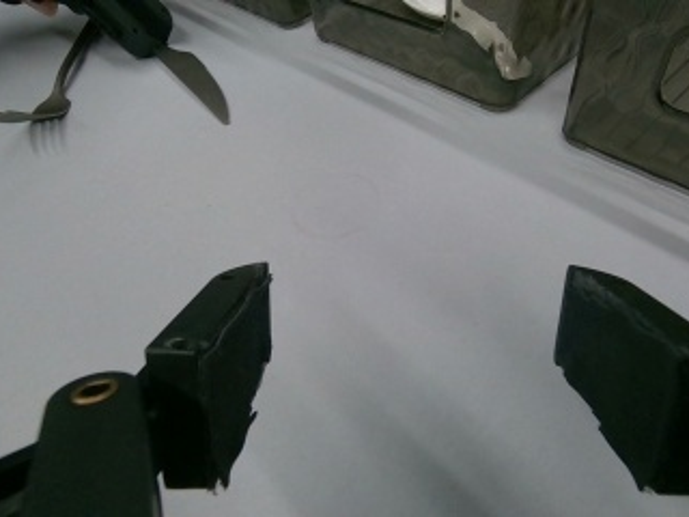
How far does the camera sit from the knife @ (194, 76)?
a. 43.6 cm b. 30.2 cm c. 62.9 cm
b. 30.2 cm
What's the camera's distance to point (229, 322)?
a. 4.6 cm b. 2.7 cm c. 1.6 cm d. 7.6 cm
d. 7.6 cm
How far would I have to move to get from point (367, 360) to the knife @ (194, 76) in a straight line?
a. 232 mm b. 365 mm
a. 232 mm
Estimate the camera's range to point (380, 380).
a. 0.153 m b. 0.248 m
a. 0.153 m
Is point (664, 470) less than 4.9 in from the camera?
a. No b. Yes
b. Yes
